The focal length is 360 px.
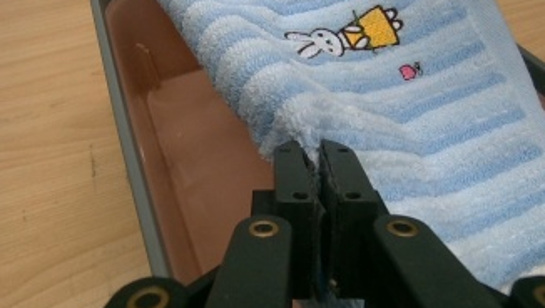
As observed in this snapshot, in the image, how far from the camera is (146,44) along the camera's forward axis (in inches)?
10.35

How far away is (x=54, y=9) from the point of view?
36.6 cm

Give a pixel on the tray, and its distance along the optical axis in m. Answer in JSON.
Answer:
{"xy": [169, 143], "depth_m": 0.252}

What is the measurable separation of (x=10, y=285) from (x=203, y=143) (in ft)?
0.442

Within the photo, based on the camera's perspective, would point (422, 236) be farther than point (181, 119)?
No

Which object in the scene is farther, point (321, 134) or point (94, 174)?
point (94, 174)

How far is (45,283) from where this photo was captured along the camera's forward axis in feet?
0.640

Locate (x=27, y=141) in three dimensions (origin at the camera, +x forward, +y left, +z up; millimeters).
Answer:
(257, 175, 9)

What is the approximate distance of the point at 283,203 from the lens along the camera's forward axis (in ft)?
0.261

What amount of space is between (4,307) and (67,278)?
3.2 centimetres

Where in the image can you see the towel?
[428, 101]

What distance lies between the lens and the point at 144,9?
248 millimetres

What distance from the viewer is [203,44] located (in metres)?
0.153

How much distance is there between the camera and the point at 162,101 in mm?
278

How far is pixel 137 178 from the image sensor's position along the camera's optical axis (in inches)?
5.10

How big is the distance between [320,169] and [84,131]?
0.217 metres

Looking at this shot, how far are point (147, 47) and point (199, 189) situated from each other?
0.381 feet

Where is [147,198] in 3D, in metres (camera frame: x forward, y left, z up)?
(0.126, 0.043, -0.015)

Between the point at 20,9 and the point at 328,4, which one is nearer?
the point at 328,4
